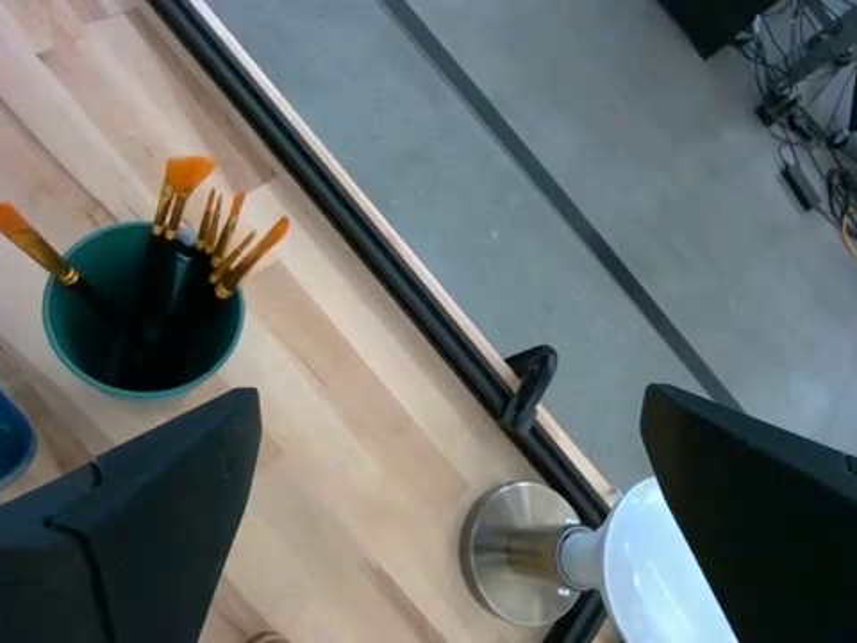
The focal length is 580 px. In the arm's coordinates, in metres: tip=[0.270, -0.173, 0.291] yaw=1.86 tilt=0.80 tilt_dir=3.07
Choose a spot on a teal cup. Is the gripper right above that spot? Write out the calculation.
Teal cup: pixel (143, 340)
Where the gripper would land: (264, 508)
Gap right in the image ≈ -0.083 m
Gap up in the image ≈ 0.085 m
Image right, in the arm's axes = (cos(yaw), sin(yaw)) = (cos(1.86), sin(1.86)) = (-0.285, 0.958)
Image up, in the arm's axes = (-sin(yaw), cos(yaw)) = (-0.958, -0.285)
Move = gap right × image right + gap up × image up = -0.083 × (-0.285, 0.958) + 0.085 × (-0.958, -0.285) = (-0.058, -0.104) m
New position = tip + move = (0.270, -0.173) + (-0.058, -0.104) = (0.212, -0.277) m
Length of the move = √((-0.058)² + (-0.104)²) = 0.119 m
Lined up (within 0.02 m)? 0.119 ≥ 0.02, so no
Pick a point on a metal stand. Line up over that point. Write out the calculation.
Metal stand: pixel (549, 543)
Where the gripper would land: (264, 508)
Gap right in the image ≈ 0.180 m
Gap up in the image ≈ -0.020 m
Image right, in the arm's axes = (cos(yaw), sin(yaw)) = (cos(1.86), sin(1.86)) = (-0.285, 0.958)
Image up, in the arm's axes = (-sin(yaw), cos(yaw)) = (-0.958, -0.285)
Move = gap right × image right + gap up × image up = 0.180 × (-0.285, 0.958) + (-0.020) × (-0.958, -0.285) = (-0.032, 0.178) m
New position = tip + move = (0.270, -0.173) + (-0.032, 0.178) = (0.238, 0.005) m
Length of the move = √((-0.032)² + 0.178²) = 0.181 m
Lined up already (within 0.02 m)? 0.181 ≥ 0.02, so no
